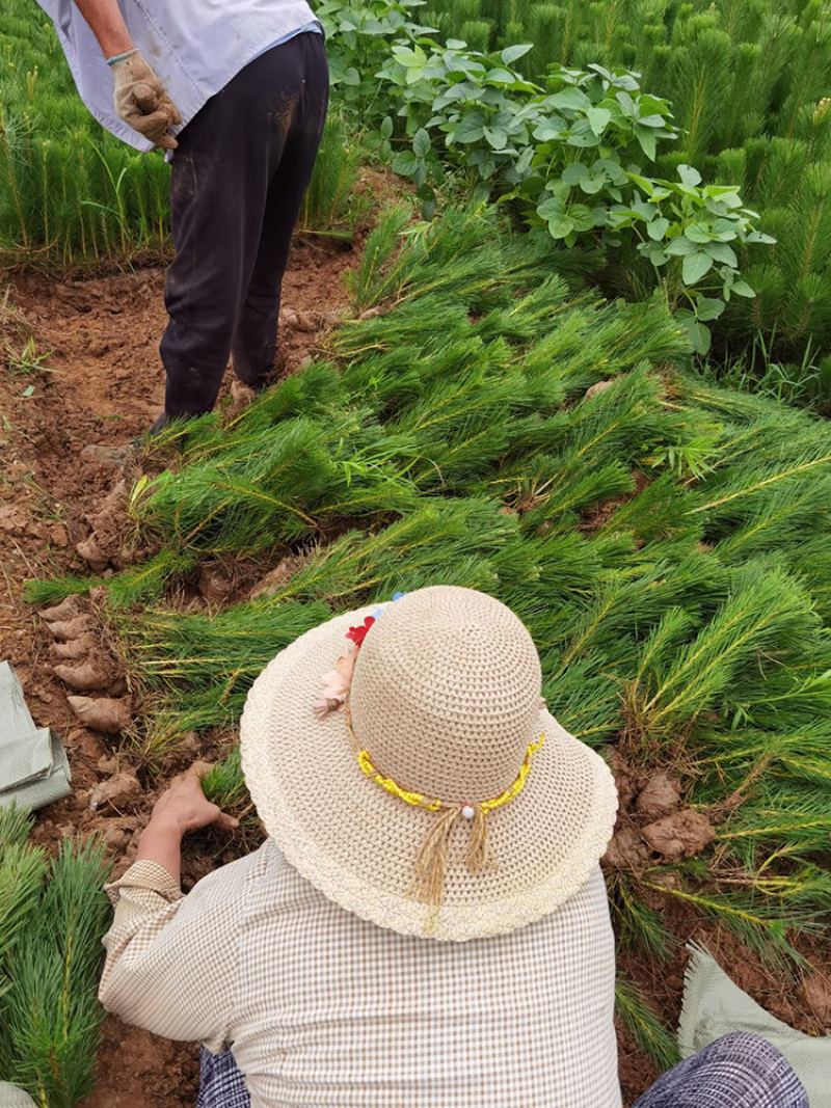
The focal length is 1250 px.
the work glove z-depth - 2.49 meters.
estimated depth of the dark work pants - 2.72 meters.
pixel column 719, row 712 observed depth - 2.70 meters.
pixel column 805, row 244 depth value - 3.74 meters.
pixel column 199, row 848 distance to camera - 2.37 meters.
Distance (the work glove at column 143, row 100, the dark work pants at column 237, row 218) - 0.33 meters.
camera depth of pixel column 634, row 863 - 2.47 meters.
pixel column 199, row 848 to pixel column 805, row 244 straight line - 2.56 meters.
